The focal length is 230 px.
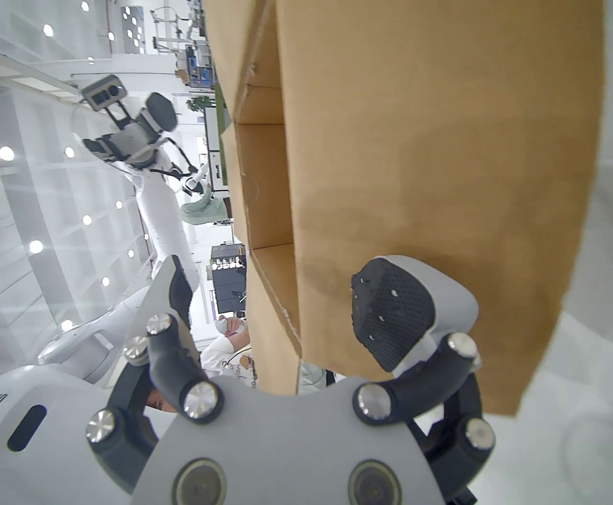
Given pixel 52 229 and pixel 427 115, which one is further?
pixel 52 229

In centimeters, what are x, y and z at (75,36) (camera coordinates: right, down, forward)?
(-485.8, -459.2, 437.0)

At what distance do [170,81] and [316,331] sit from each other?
22.485 ft

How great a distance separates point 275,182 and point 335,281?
323 mm

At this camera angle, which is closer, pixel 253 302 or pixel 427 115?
pixel 427 115

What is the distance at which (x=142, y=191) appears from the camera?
1.642 feet

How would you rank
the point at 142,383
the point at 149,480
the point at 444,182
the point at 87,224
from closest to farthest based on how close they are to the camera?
the point at 149,480 → the point at 142,383 → the point at 444,182 → the point at 87,224

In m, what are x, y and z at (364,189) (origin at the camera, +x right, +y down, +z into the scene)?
(0.033, -0.027, 0.113)

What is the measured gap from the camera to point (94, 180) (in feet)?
17.22

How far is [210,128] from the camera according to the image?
181.3cm

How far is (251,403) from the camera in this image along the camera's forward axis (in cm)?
5.9

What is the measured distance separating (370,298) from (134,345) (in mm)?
89

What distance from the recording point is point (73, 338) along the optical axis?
0.46 meters

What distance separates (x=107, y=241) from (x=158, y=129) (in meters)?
6.80

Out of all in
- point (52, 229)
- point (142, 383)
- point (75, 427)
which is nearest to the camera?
point (142, 383)

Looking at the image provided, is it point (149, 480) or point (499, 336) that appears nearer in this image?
point (149, 480)

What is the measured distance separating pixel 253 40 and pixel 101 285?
683.4 cm

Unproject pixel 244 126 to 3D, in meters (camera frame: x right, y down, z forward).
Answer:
(-0.090, -0.199, 0.386)

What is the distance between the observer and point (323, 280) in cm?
14.0

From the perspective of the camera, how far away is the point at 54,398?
12.33 inches

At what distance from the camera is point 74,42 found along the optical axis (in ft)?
14.44

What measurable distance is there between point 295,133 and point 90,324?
0.65m

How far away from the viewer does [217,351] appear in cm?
103.7
